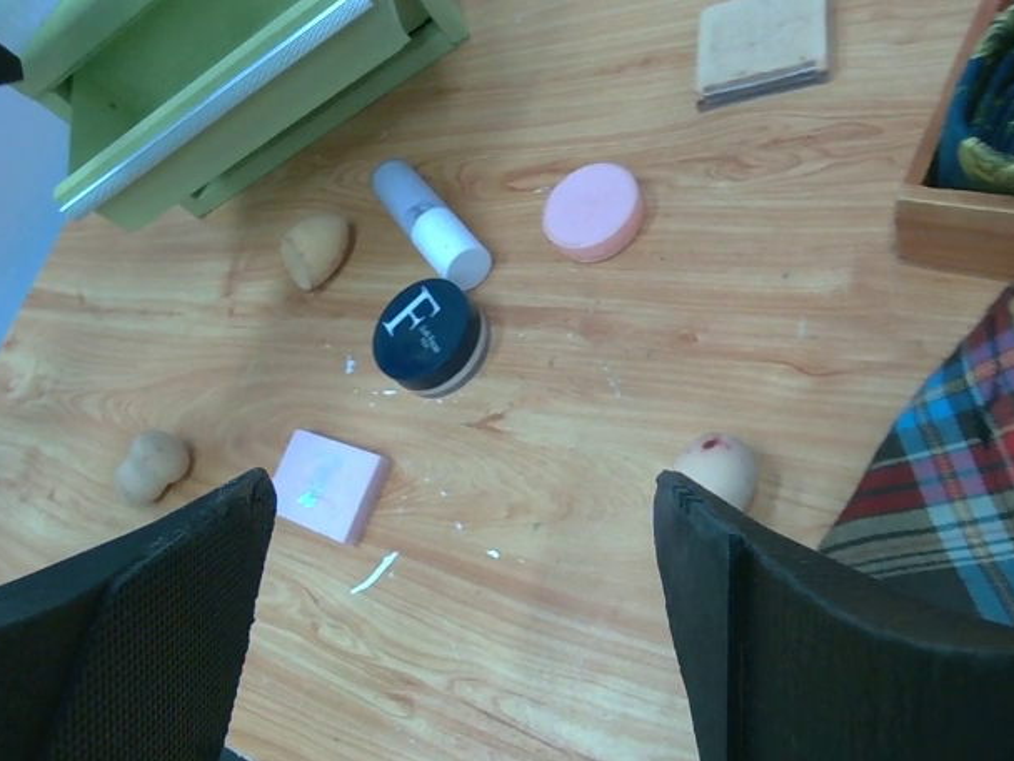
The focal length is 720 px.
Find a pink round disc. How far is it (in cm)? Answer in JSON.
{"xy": [596, 199], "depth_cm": 38.4}
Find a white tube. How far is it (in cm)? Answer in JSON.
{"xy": [449, 246], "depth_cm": 40.7}
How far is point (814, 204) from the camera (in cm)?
34.0
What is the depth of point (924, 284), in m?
0.300
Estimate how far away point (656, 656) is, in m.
0.295
